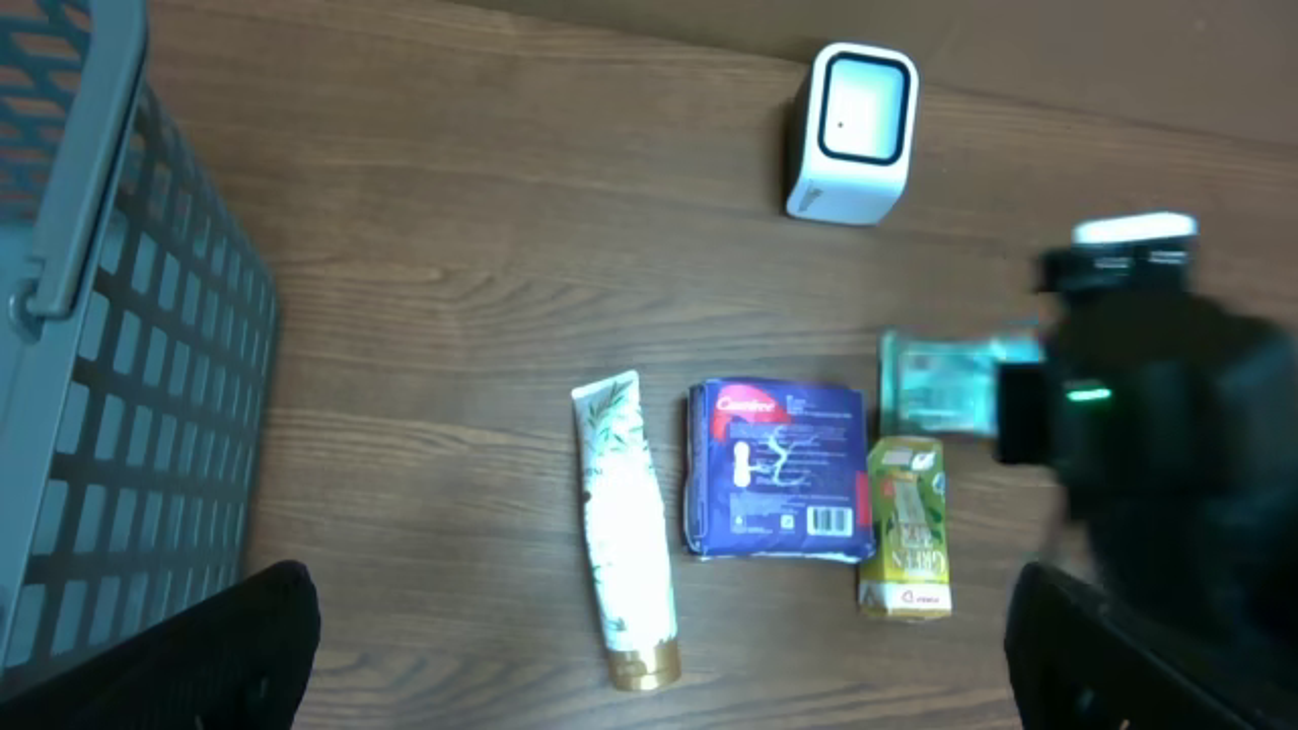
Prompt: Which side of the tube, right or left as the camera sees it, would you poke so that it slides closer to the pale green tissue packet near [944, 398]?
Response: Left

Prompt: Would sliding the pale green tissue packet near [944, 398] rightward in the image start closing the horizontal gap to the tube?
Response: No

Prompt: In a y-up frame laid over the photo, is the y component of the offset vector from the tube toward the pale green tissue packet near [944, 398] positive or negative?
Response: Positive

